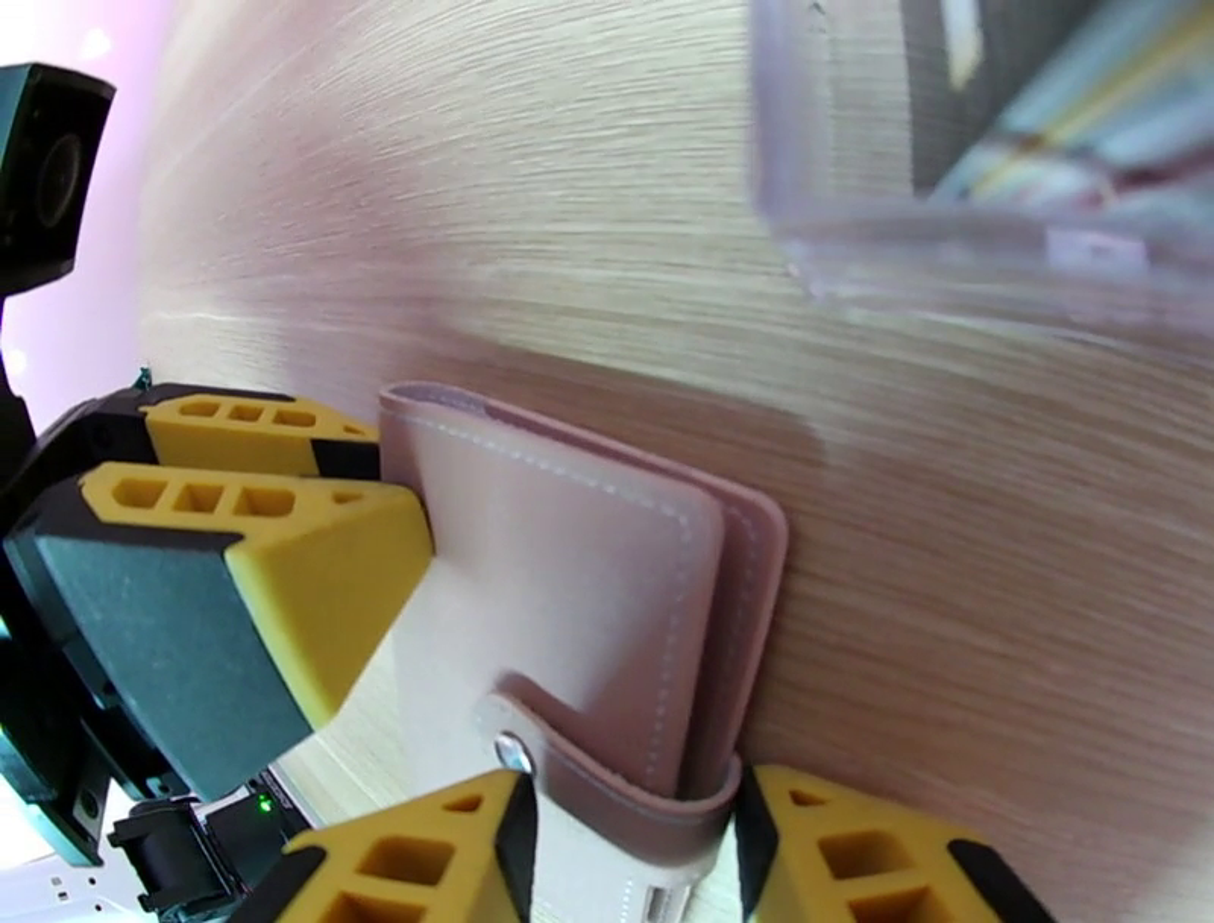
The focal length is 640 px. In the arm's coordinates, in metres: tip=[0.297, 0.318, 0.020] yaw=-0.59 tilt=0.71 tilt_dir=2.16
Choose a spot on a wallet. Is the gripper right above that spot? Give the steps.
Wallet: pixel (577, 577)
Where the gripper would land: (641, 794)
Gap right in the image ≈ -0.010 m
Gap up in the image ≈ 0.034 m
Image right, in the arm's axes = (cos(yaw), sin(yaw)) = (cos(-0.59), sin(-0.59)) = (0.831, -0.556)
Image up, in the arm's axes = (-sin(yaw), cos(yaw)) = (0.556, 0.831)
Move = gap right × image right + gap up × image up = -0.010 × (0.831, -0.556) + 0.034 × (0.556, 0.831) = (0.011, 0.034) m
Goal = tip + move = (0.297, 0.318) + (0.011, 0.034) = (0.308, 0.352) m
Distance to move = √(0.011² + 0.034²) = 0.036 m
Lined up (within 0.02 m)? 0.036 ≥ 0.02, so no
